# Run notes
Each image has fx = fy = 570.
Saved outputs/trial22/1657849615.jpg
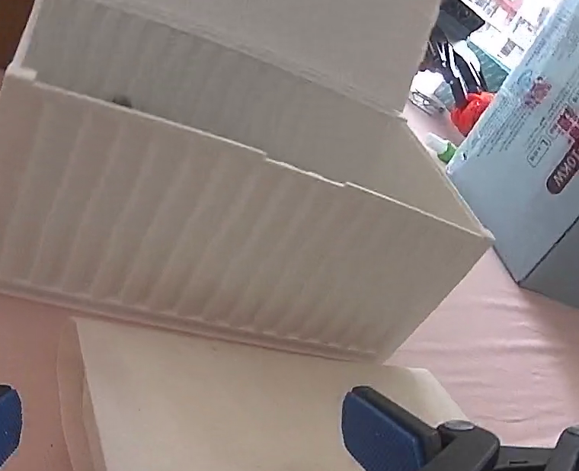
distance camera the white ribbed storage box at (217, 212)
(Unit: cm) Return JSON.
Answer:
{"result_cm": 20.7}
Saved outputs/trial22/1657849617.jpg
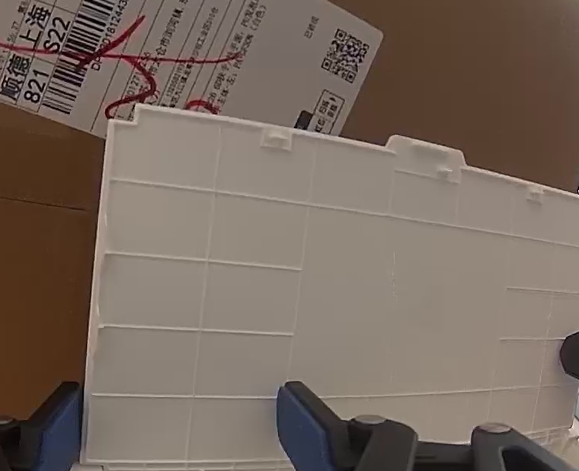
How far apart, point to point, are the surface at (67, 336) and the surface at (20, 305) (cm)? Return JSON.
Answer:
{"result_cm": 2.3}
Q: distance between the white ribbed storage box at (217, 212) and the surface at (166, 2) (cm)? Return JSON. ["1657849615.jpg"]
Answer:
{"result_cm": 12.3}
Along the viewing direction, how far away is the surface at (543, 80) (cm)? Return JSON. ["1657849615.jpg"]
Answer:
{"result_cm": 52.0}
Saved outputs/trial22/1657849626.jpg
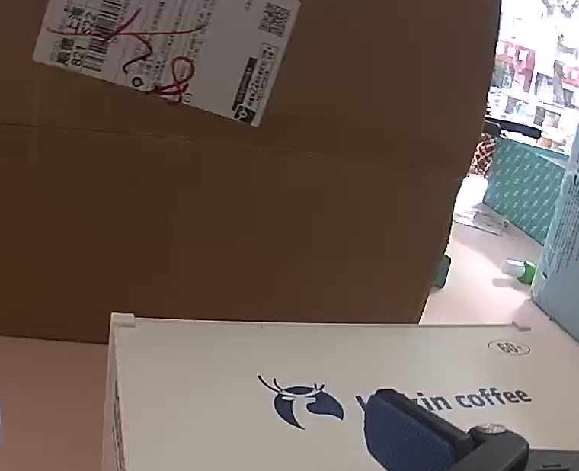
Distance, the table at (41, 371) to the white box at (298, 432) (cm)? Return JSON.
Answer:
{"result_cm": 22.2}
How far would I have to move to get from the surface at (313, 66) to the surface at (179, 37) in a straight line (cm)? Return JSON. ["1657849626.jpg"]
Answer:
{"result_cm": 7.8}
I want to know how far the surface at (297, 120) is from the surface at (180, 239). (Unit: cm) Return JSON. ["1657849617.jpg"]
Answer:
{"result_cm": 7.4}
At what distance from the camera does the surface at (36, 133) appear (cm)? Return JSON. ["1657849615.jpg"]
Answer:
{"result_cm": 16.7}
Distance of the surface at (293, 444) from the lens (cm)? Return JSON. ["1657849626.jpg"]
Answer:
{"result_cm": 15.5}
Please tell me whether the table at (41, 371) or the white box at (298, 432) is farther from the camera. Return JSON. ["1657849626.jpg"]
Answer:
{"result": "table"}
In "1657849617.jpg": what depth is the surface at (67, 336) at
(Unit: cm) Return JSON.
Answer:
{"result_cm": 21.1}
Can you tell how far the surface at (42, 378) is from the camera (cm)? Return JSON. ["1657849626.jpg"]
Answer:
{"result_cm": 31.3}
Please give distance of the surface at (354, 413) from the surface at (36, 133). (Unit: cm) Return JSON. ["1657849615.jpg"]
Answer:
{"result_cm": 12.7}
